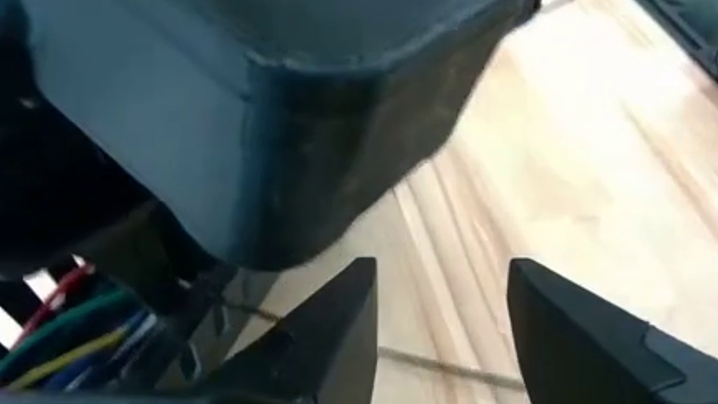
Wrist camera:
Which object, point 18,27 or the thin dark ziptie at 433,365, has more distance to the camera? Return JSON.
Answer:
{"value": "thin dark ziptie at 433,365"}
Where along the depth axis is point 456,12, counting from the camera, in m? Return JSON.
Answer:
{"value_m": 0.05}
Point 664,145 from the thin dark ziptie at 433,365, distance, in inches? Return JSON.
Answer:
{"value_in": 7}
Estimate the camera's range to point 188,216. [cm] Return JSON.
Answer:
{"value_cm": 6}
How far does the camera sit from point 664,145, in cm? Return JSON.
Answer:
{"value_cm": 26}
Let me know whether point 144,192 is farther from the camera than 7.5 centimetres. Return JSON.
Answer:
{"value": true}
